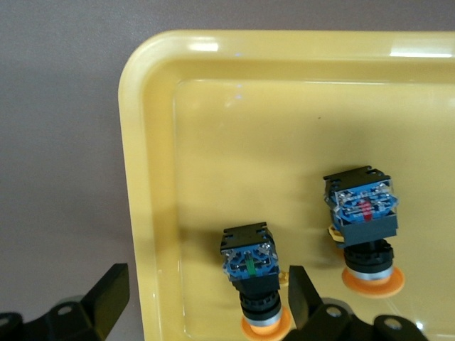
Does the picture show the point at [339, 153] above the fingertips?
yes
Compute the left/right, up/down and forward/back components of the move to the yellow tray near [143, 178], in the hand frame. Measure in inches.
left by 1.6; up by 2.2; forward by 0.4
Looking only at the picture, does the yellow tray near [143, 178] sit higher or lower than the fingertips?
higher
